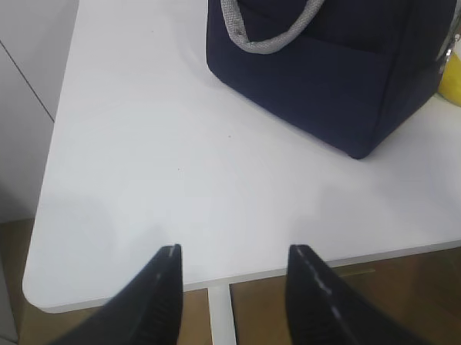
How far forward of the tool tip is the grey webbing handle, along the tool axis? Report lengths in inches. A rough figure will do.
Answer:
9 inches.
Up or down relative to the camera picture to get the arm pointing at the grey webbing handle?
Answer:
Up.
